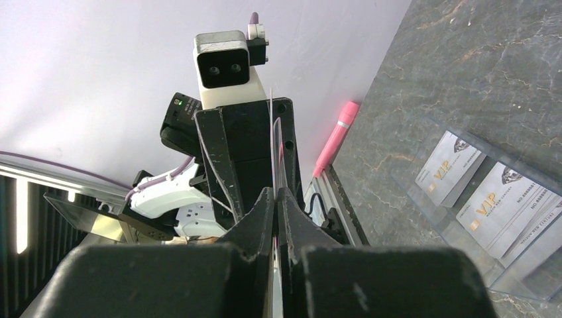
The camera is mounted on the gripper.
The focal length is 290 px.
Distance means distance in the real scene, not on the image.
**Estimate the distance that separates point <193, 117> and point <166, 227>.**
30.7 centimeters

**dist point <246, 44> to point <198, 267>?**
23.0 centimeters

**What distance separates point <198, 267> from the camera?**
3.2 centimeters

**am i right that point <246, 44> is further from camera than point <166, 227>
Write 1 for yes and 0 for no.**
0

**Is point <502, 275> at less than 20 centimeters from the camera? Write 1 for yes and 0 for no.**
0

**Which is at less depth: point <193, 117> or point <19, 239>?**
Point <193, 117>

**i need the depth for point <316, 101>**
77.9 centimeters

